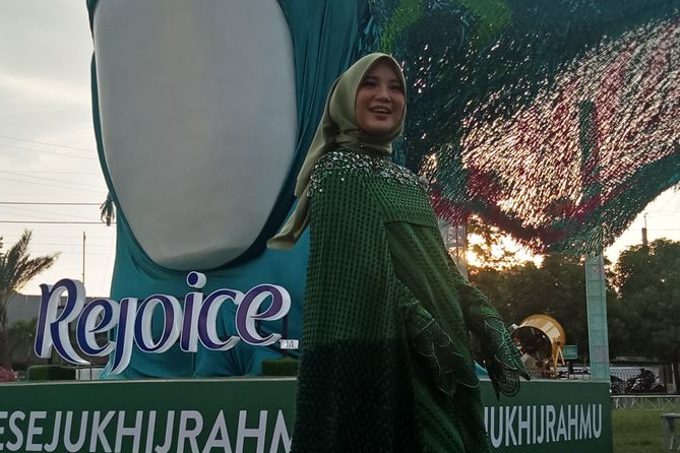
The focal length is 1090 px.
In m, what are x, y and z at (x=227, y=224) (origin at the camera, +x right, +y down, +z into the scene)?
(-1.15, -0.02, 11.26)

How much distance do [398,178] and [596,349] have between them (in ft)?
66.1

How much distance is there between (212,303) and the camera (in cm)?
1017

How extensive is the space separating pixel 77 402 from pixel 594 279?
14.7m

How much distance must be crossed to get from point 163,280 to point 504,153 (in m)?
6.40

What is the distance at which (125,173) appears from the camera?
1174cm

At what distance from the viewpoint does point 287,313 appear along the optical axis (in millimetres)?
10005

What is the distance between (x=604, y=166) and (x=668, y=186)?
1.15m

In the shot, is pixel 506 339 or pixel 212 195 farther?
pixel 212 195

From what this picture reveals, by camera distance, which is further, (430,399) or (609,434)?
(609,434)

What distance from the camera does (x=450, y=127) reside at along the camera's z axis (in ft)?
50.1

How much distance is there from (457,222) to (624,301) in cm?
2652

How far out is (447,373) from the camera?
2.68 metres

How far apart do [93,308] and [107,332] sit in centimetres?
28

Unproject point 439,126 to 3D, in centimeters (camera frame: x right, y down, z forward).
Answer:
(140, -140, 1517)

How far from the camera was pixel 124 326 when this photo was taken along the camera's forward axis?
1053 centimetres

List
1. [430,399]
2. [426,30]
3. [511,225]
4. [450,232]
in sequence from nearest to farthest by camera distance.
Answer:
[430,399] < [426,30] < [511,225] < [450,232]

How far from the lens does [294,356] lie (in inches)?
440

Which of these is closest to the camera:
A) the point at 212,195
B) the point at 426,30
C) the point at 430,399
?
the point at 430,399

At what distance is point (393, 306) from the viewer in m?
2.75

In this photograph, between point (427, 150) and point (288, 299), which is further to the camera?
point (427, 150)

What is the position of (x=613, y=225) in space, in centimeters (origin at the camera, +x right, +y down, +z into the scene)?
(456, 0, 1793)

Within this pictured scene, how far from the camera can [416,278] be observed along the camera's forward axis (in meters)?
2.90
